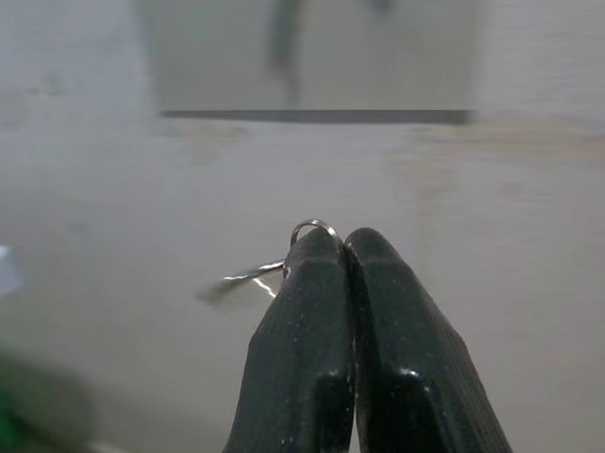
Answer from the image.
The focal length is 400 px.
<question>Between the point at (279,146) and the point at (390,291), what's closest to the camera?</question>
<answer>point at (390,291)</answer>
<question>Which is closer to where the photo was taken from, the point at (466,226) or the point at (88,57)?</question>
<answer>point at (466,226)</answer>
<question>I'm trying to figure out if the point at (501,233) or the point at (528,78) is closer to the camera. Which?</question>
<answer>point at (528,78)</answer>
